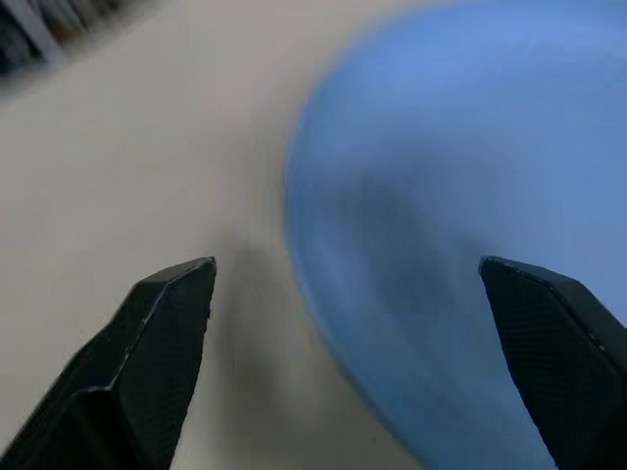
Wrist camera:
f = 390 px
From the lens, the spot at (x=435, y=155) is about 0.142 metres away.
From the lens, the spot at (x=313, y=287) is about 0.116 metres away.
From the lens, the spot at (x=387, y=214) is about 0.129 metres away.
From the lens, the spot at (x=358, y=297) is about 0.111 metres away.
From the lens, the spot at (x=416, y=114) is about 0.152 metres away.
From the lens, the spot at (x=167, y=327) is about 0.072 metres away.
